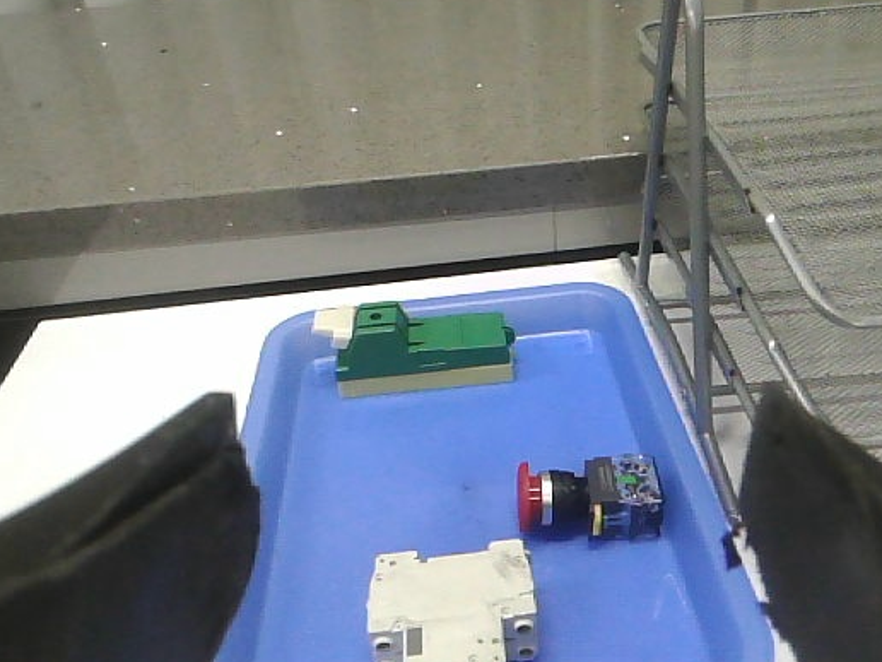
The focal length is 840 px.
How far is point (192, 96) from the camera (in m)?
0.810
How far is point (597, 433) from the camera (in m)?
0.520
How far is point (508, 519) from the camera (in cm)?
46.7
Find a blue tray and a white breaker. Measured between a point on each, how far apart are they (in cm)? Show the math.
Blue tray: pixel (648, 620), depth ≈ 40.9 cm
White breaker: pixel (450, 618), depth ≈ 37.5 cm
Offset in the image plane ≈ 9.5 cm
Depth offset = 40.9 - 37.5 = 3.4 cm
Total distance = √(offset in the image plane² + depth offset²) = √(9.5² + 3.4²) = 10.1 cm
